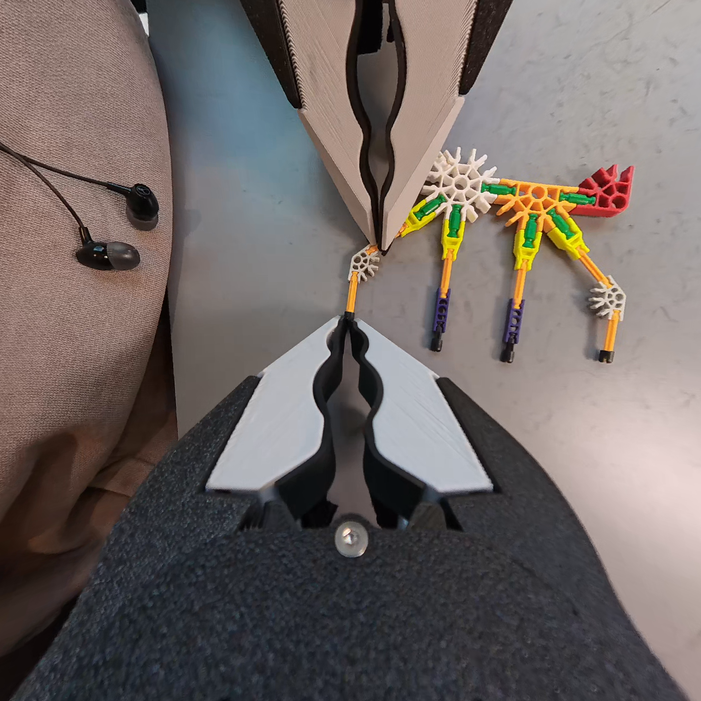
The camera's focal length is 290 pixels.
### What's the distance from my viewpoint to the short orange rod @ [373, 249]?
15.3 centimeters.

